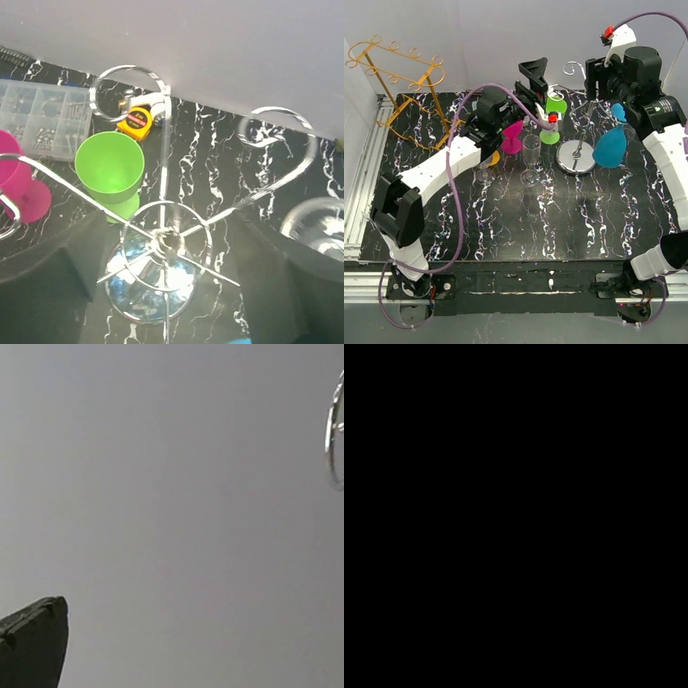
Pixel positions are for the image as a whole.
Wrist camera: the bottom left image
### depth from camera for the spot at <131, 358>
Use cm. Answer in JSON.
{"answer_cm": 51.6}

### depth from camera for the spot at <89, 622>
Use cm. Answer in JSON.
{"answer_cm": 48.6}

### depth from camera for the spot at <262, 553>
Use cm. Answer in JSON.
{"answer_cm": 47.9}

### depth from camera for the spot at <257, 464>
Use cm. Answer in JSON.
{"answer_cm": 49.1}

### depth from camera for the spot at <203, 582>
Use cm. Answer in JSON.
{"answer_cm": 48.1}

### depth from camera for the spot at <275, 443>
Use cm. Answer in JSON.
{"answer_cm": 49.2}

